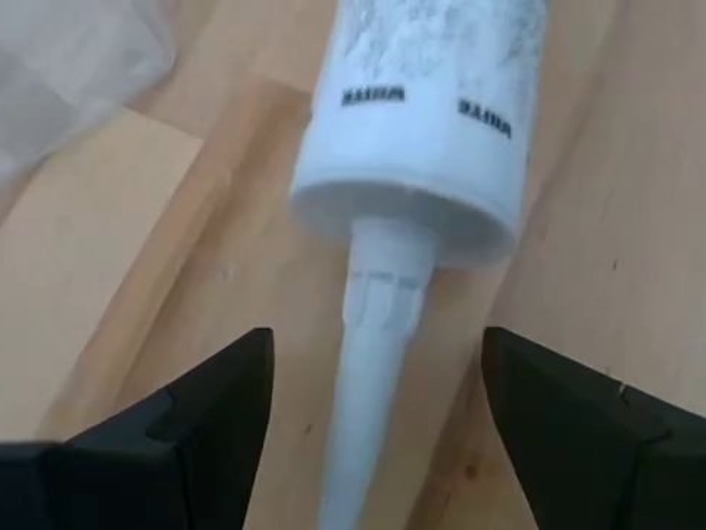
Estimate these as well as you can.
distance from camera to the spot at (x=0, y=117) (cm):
13.7
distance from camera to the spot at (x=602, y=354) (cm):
11.7
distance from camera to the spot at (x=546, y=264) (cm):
12.3
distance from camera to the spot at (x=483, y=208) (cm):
8.3
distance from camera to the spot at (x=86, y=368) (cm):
12.1
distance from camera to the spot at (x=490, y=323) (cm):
12.0
